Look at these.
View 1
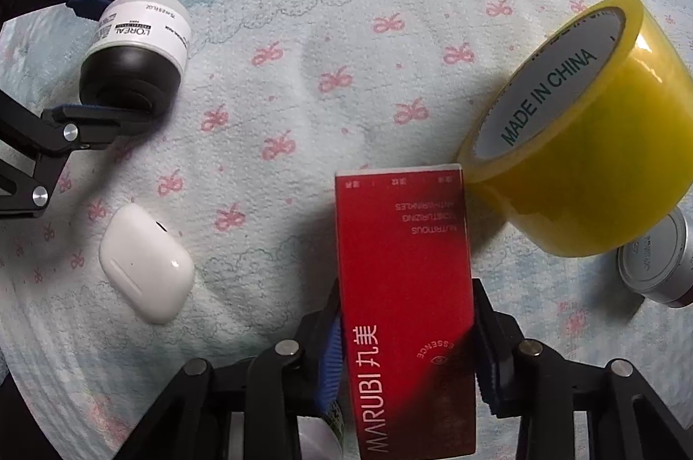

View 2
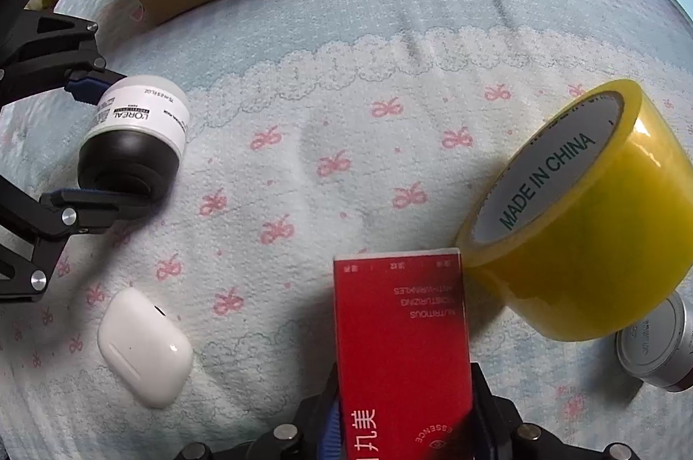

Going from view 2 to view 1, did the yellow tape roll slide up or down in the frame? up
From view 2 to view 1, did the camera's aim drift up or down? down
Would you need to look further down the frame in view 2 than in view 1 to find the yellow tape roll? yes
